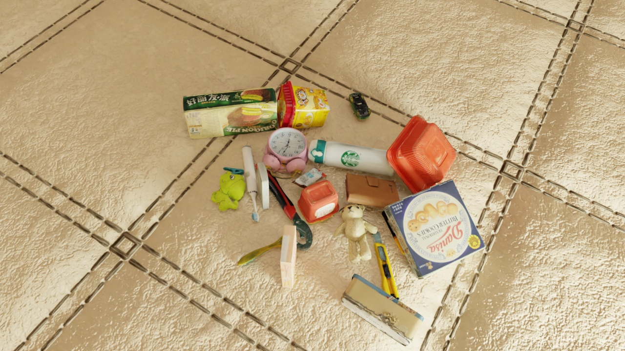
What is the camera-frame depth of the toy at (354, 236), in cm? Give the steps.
Edge pixels: (355, 204), (355, 263)
Physical span across the view ≈ 13.9 cm
Span in the image = 263 − 204 = 59 px
Focal length ≈ 450 px
Depth = focal length × physical span / span in the image = 450 × 13.9 / 59 = 106.0 cm
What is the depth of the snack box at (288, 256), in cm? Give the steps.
Edge pixels: (290, 224), (285, 287)
Physical span across the view ≈ 13.5 cm
Span in the image = √((290 − 285)² + (287 − 224)²) = 63 px
Depth = focal length × physical span / span in the image = 450 × 13.5 / 63 = 96.4 cm
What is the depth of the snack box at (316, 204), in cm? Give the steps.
Edge pixels: (300, 211), (337, 193)
Physical span across the view ≈ 10.0 cm
Span in the image = √((337 − 300)² + (211 − 193)²) = 41 px
Depth = focal length × physical span / span in the image = 450 × 10.0 / 41 = 109.8 cm
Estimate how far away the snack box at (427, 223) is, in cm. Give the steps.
Edge pixels: (416, 193), (450, 263)
Physical span across the view ≈ 18.4 cm
Span in the image = √((450 − 416)² + (263 − 193)²) = 78 px
Depth = focal length × physical span / span in the image = 450 × 18.4 / 78 = 106.2 cm
